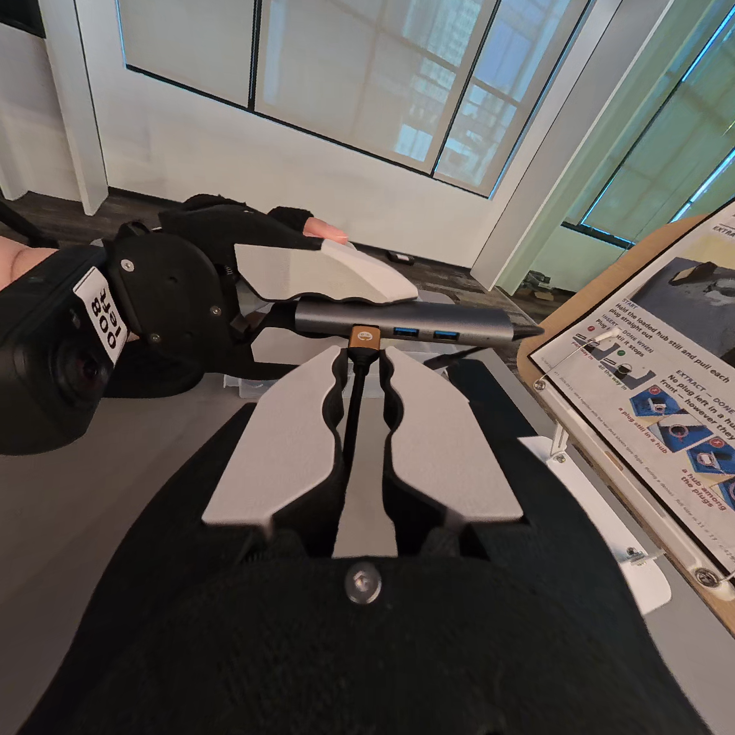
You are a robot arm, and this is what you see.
the surface at column 627, row 188 depth estimate (m) = 3.53
the surface at column 535, row 1 camera range (m) = 2.21
point-to-point distance the surface at column 718, row 46–the surface at column 333, row 418 (m) = 5.05
the surface at column 157, row 391 depth from viewpoint (m) = 0.34
foreground pick, the surface at column 112, row 178 vs the surface at column 718, row 46 = surface at column 112, row 178
distance from camera to the surface at column 333, row 418 (m) = 0.10
the surface at column 439, row 435 distance from viewpoint (m) = 0.08
est. distance the surface at column 535, row 1 to the surface at column 157, row 391 (m) = 3.55
